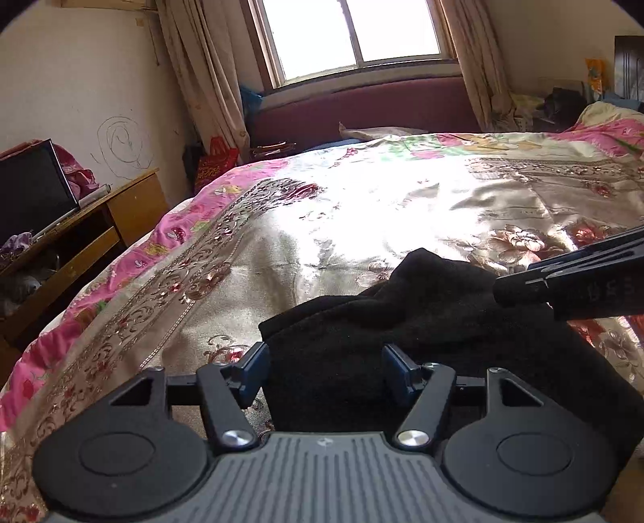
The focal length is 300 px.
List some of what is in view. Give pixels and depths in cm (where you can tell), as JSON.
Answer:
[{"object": "black pants", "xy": [423, 322], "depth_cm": 17.2}, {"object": "floral bedspread", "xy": [362, 209], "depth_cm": 48.8}, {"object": "curtained window", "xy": [354, 31]}, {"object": "maroon bench", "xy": [362, 108], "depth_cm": 181.2}]

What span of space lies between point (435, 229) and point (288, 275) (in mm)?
214

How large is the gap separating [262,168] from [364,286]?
3.022 ft

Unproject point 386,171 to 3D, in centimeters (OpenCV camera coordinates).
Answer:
(14.9, -25.4, 67.0)

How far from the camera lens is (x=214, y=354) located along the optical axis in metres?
0.279

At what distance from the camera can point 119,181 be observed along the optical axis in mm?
1486

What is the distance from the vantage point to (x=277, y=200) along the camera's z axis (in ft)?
2.131

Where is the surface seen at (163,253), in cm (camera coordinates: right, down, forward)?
(-36.6, -5.9, 61.9)

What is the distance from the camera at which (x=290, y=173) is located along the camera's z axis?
3.048ft

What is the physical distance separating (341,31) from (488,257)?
236.0 cm

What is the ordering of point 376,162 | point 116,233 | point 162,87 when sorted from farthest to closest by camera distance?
point 162,87 > point 116,233 > point 376,162

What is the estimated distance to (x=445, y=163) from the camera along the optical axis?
666 millimetres

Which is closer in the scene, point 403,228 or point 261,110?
point 403,228

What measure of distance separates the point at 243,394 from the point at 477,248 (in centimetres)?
33.5

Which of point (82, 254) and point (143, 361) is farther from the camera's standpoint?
point (82, 254)

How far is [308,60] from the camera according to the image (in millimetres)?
1916

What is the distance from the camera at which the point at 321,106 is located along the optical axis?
185.7 centimetres

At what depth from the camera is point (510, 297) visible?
0.483 feet
